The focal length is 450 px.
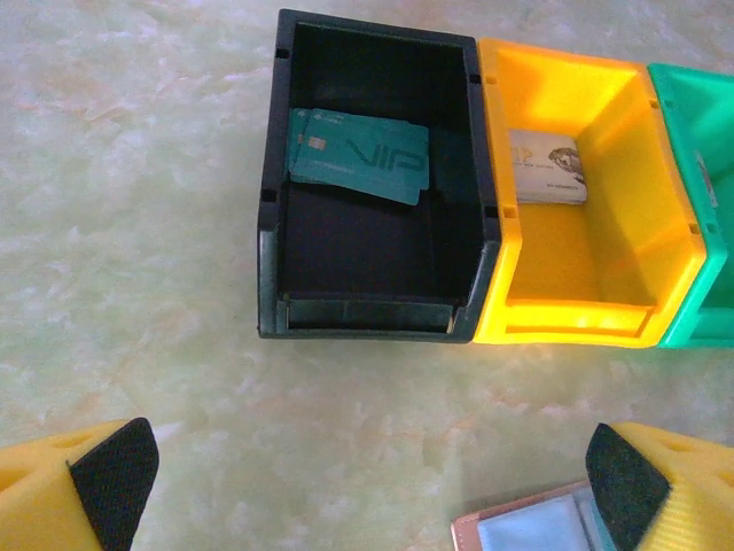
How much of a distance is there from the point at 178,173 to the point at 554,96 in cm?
26.1

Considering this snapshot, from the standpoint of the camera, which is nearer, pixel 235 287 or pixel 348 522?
pixel 348 522

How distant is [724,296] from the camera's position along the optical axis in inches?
12.88

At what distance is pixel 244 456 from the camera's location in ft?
0.797

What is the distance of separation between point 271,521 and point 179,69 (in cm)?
30.4

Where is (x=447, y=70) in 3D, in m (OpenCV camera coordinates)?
(0.051, -0.129, 0.283)

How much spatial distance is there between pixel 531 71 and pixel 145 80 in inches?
10.43

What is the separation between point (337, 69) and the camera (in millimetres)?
284

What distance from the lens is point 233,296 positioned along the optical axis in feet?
0.894

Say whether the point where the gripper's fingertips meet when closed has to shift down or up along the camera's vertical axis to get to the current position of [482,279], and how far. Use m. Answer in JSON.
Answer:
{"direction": "up", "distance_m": 0.027}

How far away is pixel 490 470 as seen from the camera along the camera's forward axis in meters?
0.263

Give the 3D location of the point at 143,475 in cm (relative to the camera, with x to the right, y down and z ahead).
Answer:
(-4.5, 4.0, 9.0)

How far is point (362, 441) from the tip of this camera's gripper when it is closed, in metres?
0.174

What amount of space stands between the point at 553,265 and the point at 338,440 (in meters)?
0.187

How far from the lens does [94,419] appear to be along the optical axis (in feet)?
0.775

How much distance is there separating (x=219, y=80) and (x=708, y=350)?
40.2 cm

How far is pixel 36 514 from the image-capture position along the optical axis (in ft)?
0.204

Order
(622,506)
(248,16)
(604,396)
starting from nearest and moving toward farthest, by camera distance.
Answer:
(622,506) → (604,396) → (248,16)

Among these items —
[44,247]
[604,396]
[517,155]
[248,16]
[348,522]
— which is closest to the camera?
[348,522]

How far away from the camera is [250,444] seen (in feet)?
0.805

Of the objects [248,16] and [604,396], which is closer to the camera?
[604,396]

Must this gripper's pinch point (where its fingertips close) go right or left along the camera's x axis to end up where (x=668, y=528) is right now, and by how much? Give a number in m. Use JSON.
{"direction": "right", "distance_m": 0.047}

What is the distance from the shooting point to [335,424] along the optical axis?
0.257 m

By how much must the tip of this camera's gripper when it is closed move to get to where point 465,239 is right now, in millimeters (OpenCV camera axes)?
(53, -50, 154)

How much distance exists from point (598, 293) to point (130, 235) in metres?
0.311

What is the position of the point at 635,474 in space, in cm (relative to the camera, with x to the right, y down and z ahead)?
(4.7, 3.5, 7.8)
